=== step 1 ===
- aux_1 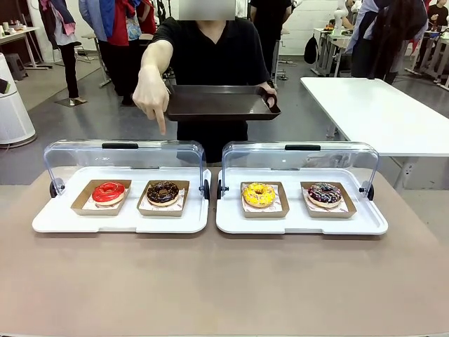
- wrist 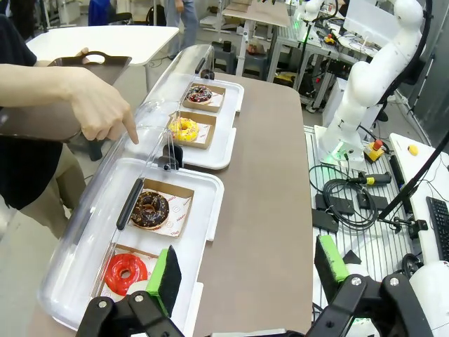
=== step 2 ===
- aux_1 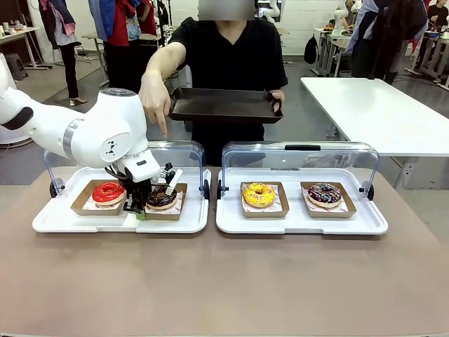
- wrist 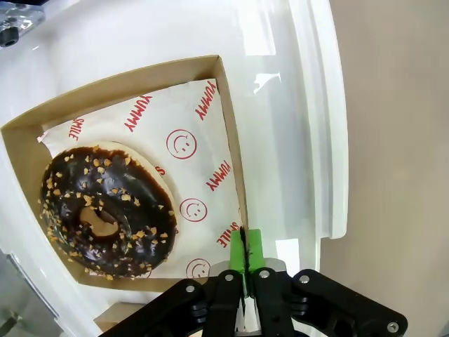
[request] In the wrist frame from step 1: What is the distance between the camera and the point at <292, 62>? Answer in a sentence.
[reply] The range from the camera to the point at <292, 62> is 293.2 cm.
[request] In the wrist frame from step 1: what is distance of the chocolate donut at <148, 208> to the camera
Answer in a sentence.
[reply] Relative to the camera, the chocolate donut at <148, 208> sits at a depth of 56.0 cm.
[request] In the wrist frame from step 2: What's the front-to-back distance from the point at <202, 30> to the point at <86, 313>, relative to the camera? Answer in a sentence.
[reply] The extra depth of the point at <86, 313> over the point at <202, 30> is 10.9 cm.
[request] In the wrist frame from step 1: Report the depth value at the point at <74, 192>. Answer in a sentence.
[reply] The estimated depth of the point at <74, 192> from the camera is 98.5 cm.
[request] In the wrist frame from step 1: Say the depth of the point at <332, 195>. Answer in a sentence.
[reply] The point at <332, 195> lies at roughly 87.1 cm from the camera.
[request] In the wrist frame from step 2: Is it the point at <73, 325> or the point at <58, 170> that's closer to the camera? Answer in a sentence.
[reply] Of the two, the point at <73, 325> and the point at <58, 170>, the one nearest the camera is the point at <58, 170>.
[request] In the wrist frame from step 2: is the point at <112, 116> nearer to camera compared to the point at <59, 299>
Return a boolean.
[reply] True
